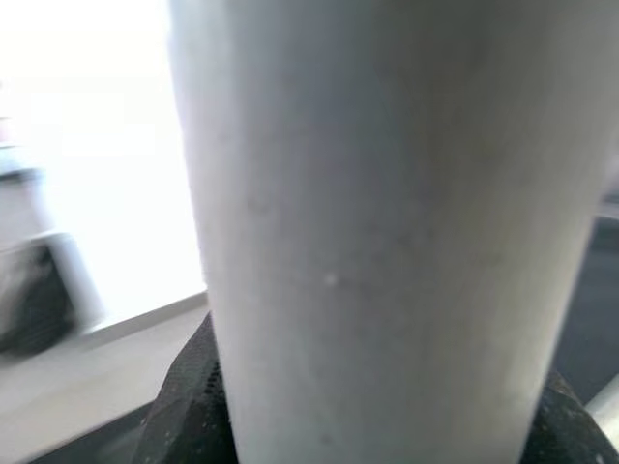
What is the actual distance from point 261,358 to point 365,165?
3.4 cm

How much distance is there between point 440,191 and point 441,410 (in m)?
0.034

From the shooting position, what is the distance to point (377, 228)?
4.7 centimetres

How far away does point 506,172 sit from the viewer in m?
0.045

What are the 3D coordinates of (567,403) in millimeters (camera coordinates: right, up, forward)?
(41, -28, 63)

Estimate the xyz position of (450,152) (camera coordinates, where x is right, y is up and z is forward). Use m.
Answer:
(0.016, 0.008, 0.044)

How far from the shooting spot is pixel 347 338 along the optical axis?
0.054 metres

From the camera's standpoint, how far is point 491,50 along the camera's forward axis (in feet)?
0.135

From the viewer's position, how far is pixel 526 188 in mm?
47

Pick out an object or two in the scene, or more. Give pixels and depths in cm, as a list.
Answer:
- leg (387, 243): 4.8 cm

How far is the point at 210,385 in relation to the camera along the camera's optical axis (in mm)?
67

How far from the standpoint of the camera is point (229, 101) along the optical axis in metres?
0.048

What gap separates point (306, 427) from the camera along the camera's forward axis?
0.202ft

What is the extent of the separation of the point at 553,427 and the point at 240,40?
0.071m

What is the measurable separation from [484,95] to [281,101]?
2.2 centimetres
